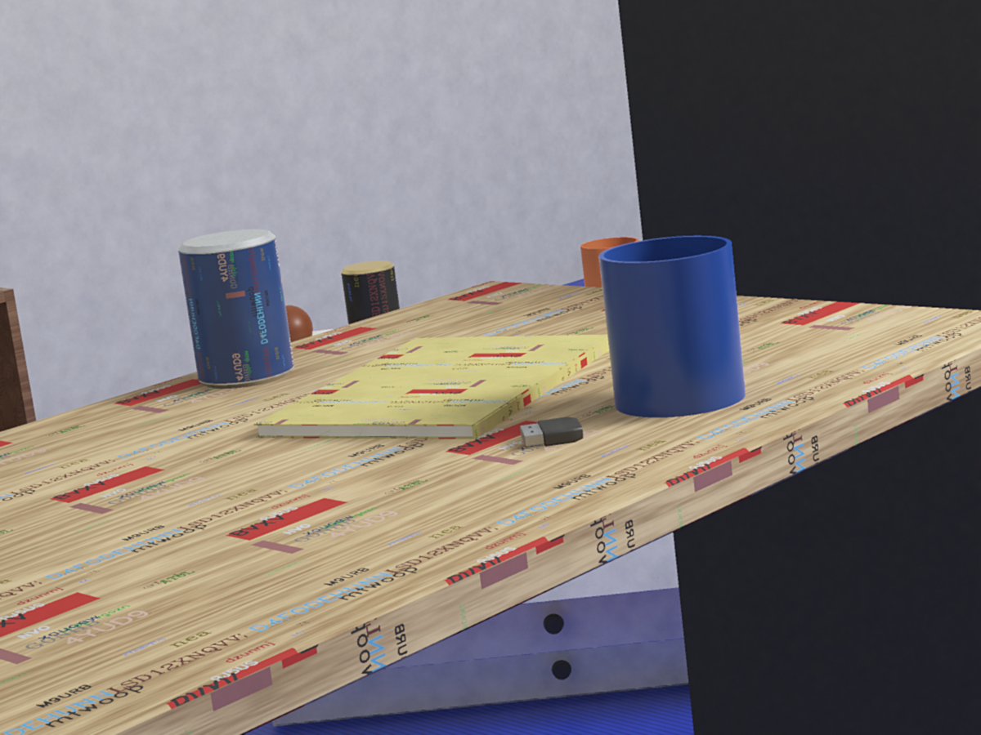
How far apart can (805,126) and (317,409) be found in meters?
0.649

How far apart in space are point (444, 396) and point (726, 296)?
21.3cm

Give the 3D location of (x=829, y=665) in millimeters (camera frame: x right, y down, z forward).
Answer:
(328, 290, 1992)

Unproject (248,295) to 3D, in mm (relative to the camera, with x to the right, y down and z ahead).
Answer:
(-180, -54, 1535)

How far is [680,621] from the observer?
2.742 metres

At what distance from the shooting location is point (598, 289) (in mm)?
1760

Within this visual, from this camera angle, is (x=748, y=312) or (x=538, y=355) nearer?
(x=538, y=355)

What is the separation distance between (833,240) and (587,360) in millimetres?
461

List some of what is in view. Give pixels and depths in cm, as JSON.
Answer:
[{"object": "mug", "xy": [673, 326], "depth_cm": 130.4}, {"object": "plug", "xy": [552, 432], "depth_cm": 128.2}]

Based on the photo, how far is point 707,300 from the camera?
4.284ft

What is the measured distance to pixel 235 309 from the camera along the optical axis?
5.035 feet

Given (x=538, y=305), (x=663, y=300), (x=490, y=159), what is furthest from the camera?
(x=490, y=159)

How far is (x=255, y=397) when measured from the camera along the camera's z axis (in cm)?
151.5

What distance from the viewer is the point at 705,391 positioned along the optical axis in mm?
1316

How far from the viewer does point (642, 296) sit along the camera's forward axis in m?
1.304

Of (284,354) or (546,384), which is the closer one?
(546,384)

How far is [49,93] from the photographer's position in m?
4.676

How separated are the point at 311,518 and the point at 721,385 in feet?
0.962
